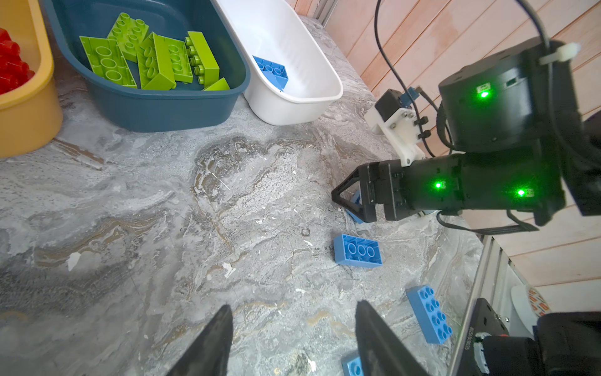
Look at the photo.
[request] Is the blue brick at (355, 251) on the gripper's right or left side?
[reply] right
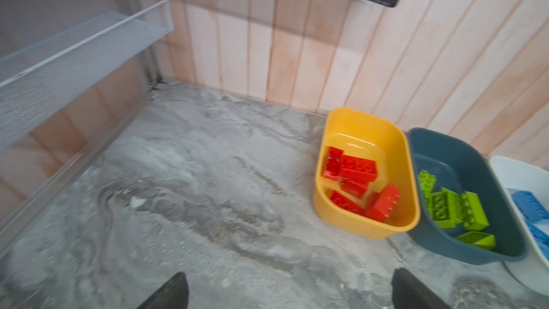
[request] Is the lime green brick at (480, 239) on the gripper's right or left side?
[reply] right
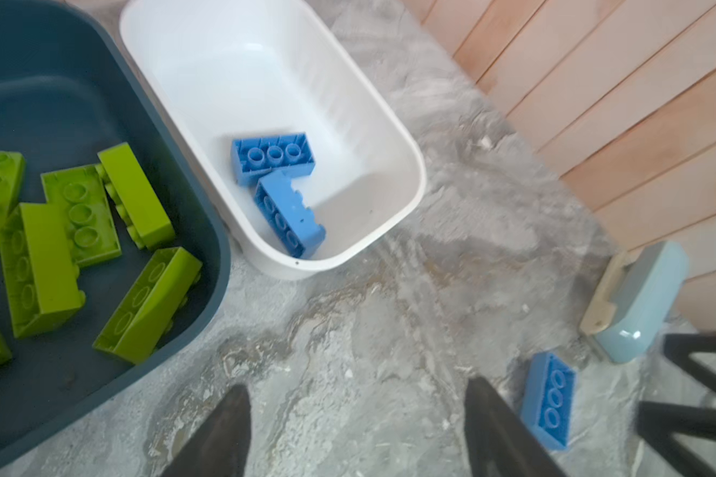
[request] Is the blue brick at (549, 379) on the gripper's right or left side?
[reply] right
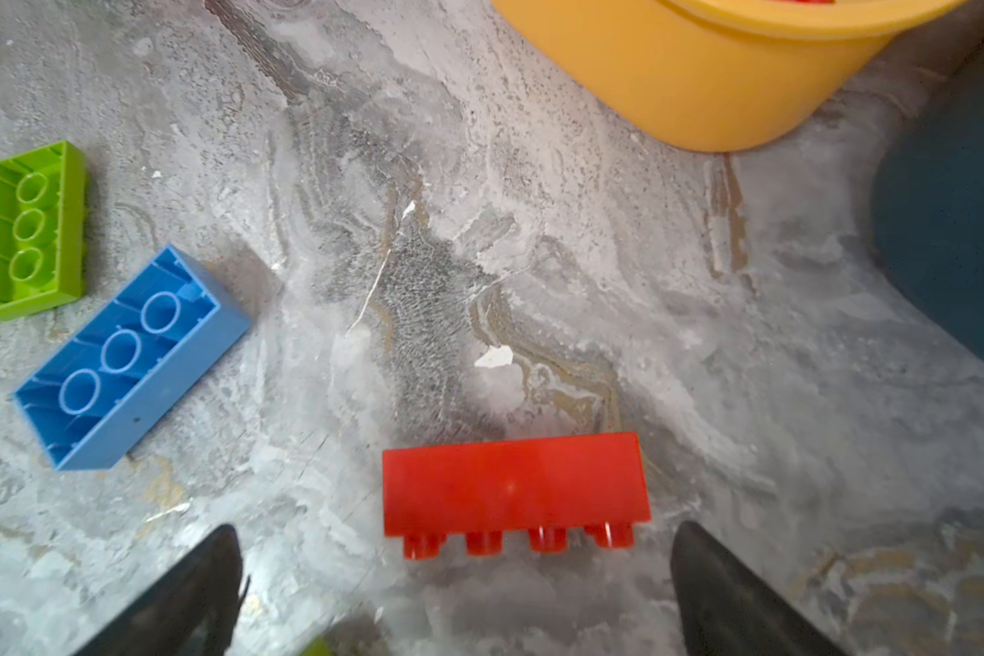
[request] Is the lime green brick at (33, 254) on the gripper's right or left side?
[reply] left
